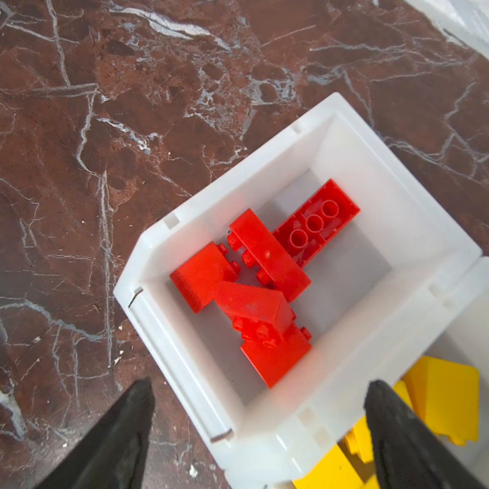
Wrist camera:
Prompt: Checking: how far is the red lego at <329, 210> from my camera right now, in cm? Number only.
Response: 22.8

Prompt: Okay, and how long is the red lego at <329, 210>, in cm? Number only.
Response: 5.9

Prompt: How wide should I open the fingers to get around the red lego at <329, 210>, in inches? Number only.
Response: 1.2

